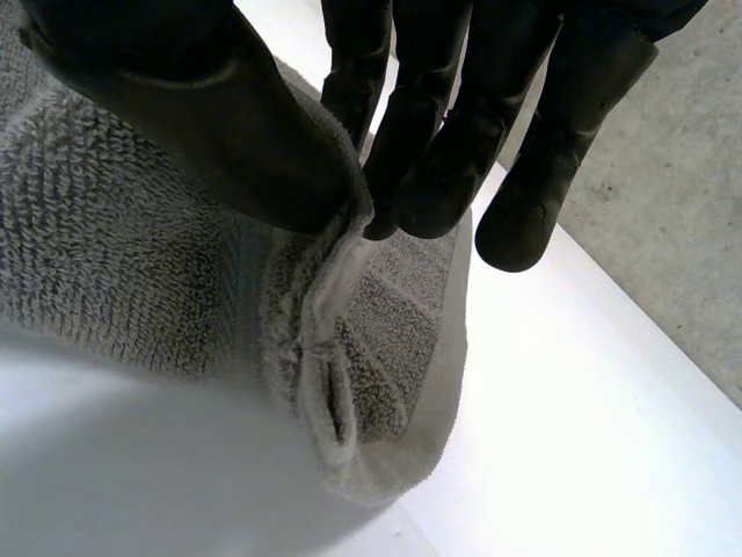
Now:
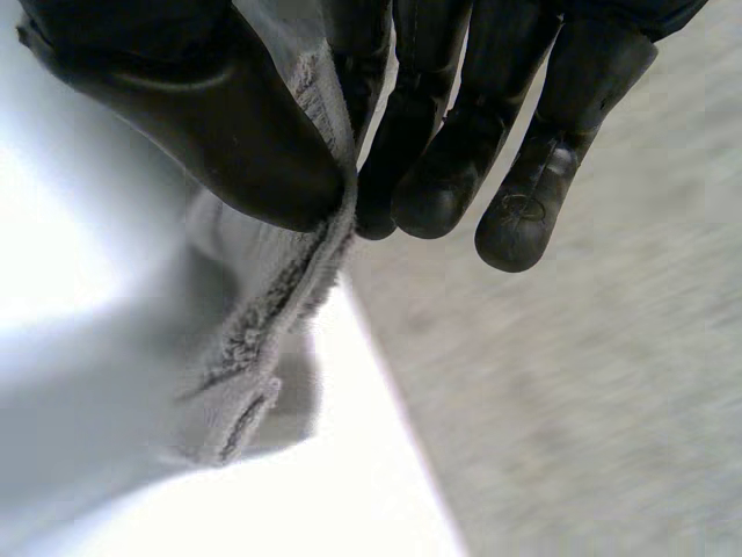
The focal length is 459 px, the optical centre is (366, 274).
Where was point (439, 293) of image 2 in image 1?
[619, 153]
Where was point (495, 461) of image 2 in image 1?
[734, 292]
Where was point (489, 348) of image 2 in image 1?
[692, 185]
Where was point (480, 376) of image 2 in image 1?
[690, 216]
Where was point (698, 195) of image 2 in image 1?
out of view
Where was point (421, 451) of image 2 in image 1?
[646, 310]
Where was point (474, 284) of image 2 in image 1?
[655, 130]
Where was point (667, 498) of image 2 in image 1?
out of view
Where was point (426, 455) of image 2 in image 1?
[652, 312]
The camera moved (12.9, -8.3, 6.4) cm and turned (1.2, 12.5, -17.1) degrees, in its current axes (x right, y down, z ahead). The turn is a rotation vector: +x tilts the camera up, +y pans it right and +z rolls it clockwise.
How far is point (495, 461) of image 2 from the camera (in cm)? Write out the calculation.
Match in image 1: (734, 292)
Lens distortion: small
Corrected for the turn = (734, 292) rotated by (-1.2, -12.5, 17.1) degrees = (575, 379)
Parallax in y = 379 - 461 = -82 px
Pixels from centre = 379 - 274 = 105 px
Depth = (focal length · move down - pixels from centre · move ahead) / parallax = (459 · (-8.3) - 105 · 6.4) / (-82) = (-3809.7 - 672) / (-82) = -4481.7 / (-82) = 54.7 cm
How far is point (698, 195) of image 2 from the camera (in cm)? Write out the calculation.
Match in image 1: out of view, so can't triangulate
Estimated depth ≈ 46.2 cm
